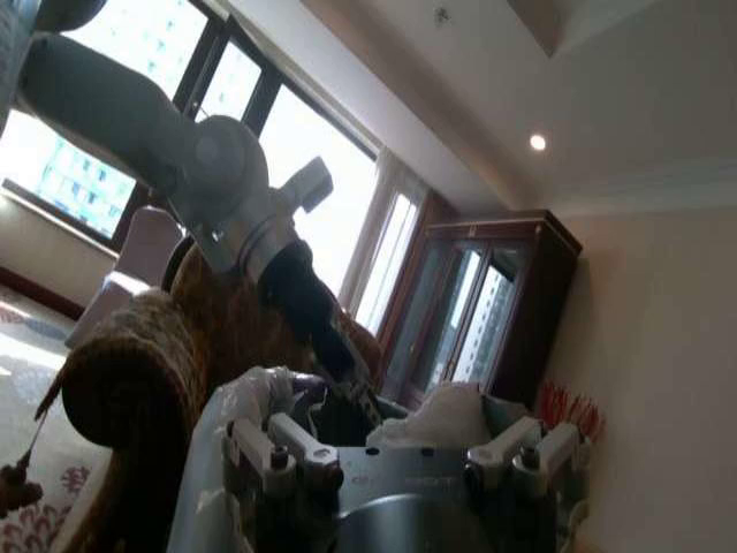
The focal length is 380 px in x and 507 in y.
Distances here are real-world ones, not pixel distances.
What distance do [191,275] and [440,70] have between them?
86.34 inches

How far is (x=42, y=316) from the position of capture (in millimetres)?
2925

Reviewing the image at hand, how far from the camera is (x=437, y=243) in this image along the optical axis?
391.4 centimetres

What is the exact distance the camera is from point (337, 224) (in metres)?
4.32

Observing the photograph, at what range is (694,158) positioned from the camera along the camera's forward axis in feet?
7.37

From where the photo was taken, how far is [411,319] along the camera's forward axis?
3.81 meters

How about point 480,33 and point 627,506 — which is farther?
point 480,33

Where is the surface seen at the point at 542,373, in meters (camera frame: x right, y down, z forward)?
(1.251, 0.506, 2.751)

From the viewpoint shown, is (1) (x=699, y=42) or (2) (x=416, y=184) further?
(2) (x=416, y=184)

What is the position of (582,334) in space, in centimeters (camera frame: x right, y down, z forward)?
(146.4, 27.7, 261.4)

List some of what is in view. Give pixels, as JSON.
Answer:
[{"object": "crumpled white paper", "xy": [443, 411]}]

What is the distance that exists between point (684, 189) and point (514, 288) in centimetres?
111.4

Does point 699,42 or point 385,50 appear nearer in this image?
point 699,42

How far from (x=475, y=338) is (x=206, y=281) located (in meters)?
2.00

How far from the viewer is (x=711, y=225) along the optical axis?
7.109 ft

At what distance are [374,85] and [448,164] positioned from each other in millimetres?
903

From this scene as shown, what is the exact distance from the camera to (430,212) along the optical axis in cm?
441.0

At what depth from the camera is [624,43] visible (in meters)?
1.95
